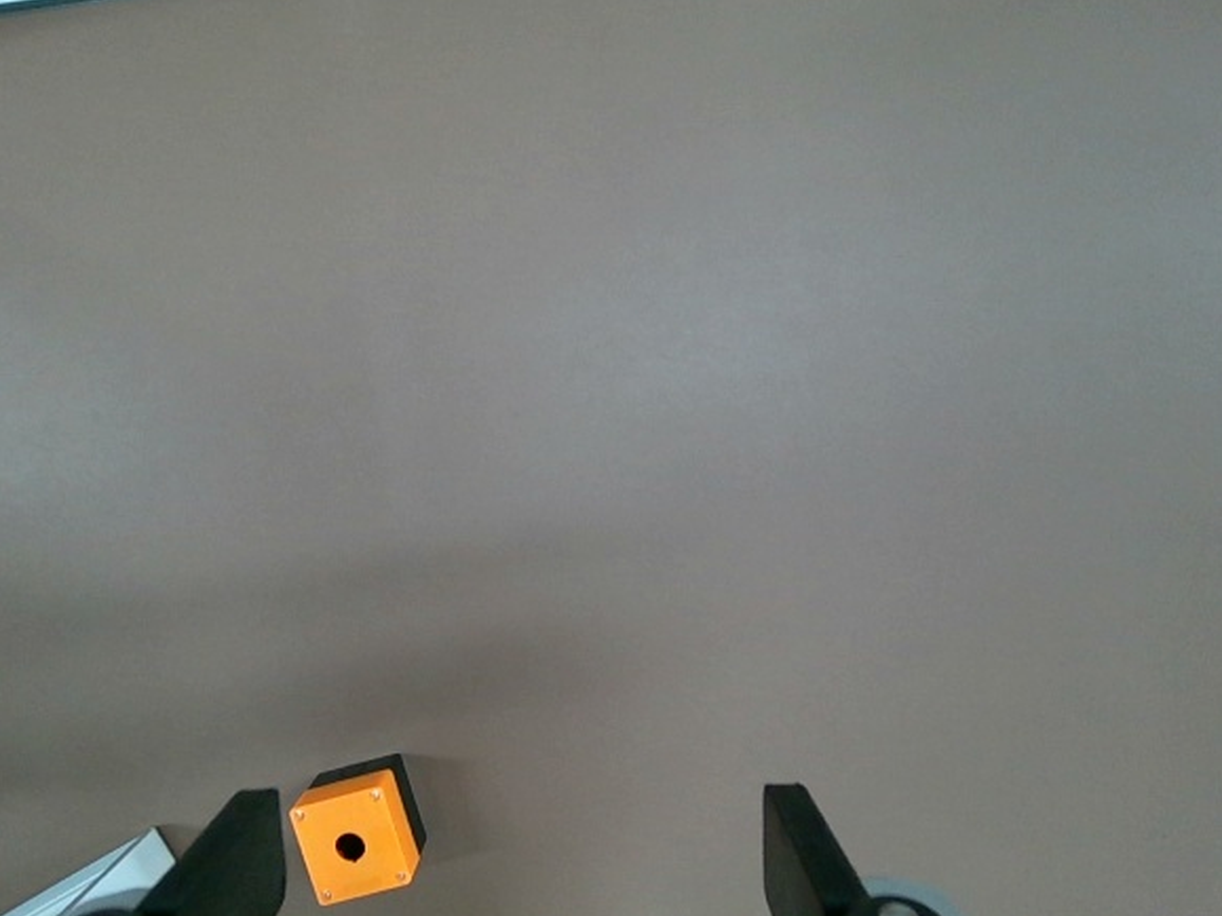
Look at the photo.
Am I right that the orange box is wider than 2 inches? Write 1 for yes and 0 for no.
1

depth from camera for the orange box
23.3 inches

